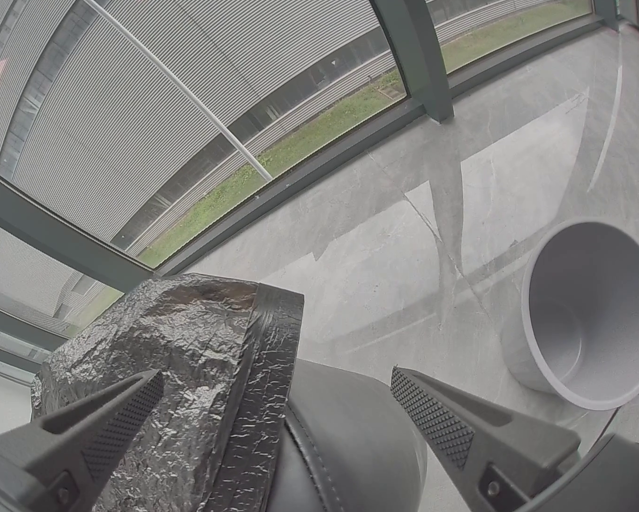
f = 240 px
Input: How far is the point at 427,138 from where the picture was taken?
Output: 79.7 centimeters
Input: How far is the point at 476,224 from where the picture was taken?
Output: 57.2 centimeters
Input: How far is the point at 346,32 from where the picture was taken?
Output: 56.4 centimeters
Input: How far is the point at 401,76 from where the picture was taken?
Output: 68.9 centimeters
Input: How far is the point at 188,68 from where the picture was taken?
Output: 52.0 centimeters
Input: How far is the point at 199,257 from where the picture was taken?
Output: 100.8 centimeters
